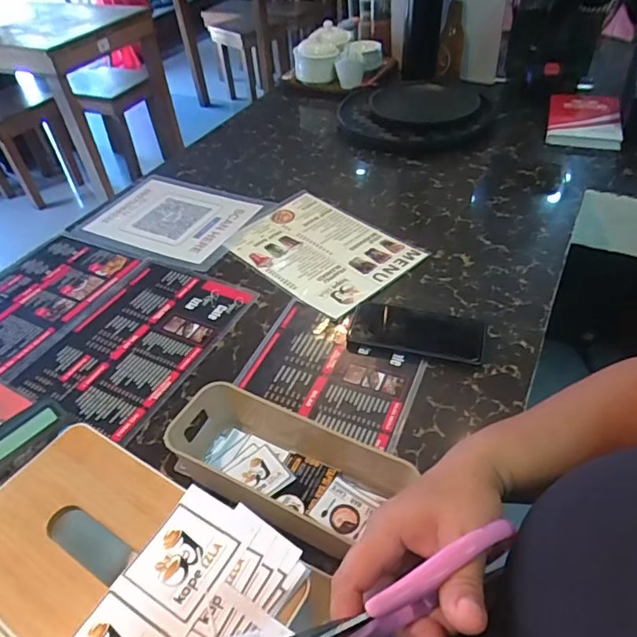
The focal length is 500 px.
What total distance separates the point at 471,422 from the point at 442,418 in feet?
0.107

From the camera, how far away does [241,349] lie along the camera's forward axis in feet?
2.227

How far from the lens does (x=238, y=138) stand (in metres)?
1.274

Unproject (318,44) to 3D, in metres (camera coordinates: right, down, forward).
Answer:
(0.001, -0.872, 1.591)

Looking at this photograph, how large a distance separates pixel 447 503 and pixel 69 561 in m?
0.253

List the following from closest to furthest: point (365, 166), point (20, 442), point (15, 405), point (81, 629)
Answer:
1. point (81, 629)
2. point (20, 442)
3. point (15, 405)
4. point (365, 166)

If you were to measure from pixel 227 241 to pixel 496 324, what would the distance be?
47.4cm

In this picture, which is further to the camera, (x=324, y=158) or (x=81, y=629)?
(x=324, y=158)

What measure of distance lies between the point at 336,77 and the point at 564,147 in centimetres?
73.4

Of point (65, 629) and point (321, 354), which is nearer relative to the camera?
point (65, 629)

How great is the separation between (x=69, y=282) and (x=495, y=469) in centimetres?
75.4

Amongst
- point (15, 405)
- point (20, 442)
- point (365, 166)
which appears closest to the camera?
point (20, 442)

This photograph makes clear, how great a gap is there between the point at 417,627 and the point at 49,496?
10.86 inches

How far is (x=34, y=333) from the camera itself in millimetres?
743

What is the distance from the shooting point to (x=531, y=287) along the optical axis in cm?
73.7

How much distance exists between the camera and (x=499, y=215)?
901mm

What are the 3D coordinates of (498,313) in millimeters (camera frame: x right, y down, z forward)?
(253, -7, 700)

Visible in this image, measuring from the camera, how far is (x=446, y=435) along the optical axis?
1.828ft

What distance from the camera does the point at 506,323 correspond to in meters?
0.685

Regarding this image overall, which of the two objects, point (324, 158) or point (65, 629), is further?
point (324, 158)

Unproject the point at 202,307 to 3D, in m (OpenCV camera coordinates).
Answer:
(-0.174, -0.017, 0.749)

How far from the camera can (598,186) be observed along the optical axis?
0.983 m

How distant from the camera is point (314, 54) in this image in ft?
5.124
